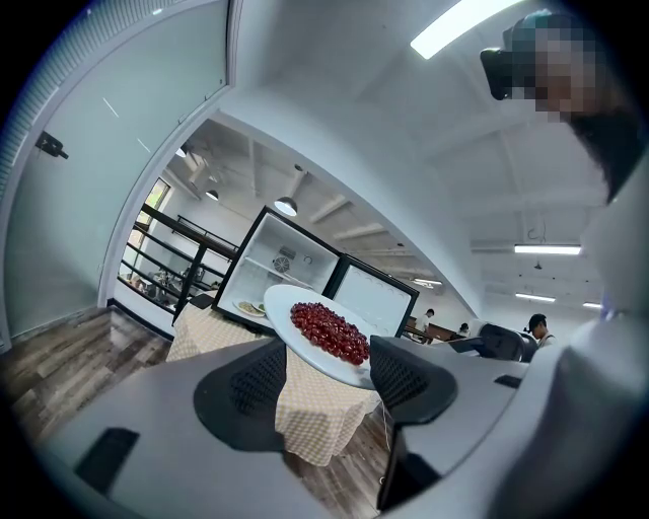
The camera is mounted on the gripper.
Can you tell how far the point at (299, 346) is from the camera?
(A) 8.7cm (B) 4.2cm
A

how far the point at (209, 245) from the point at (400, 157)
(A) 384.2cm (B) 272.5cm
B

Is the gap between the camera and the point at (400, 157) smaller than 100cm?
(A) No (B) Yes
A

